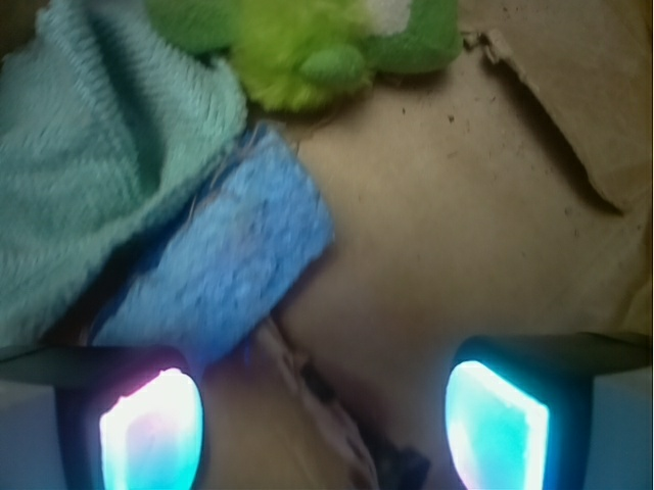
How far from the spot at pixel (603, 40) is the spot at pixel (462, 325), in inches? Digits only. 4.3
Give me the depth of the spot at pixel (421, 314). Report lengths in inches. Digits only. 4.1
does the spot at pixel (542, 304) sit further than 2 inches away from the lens yes
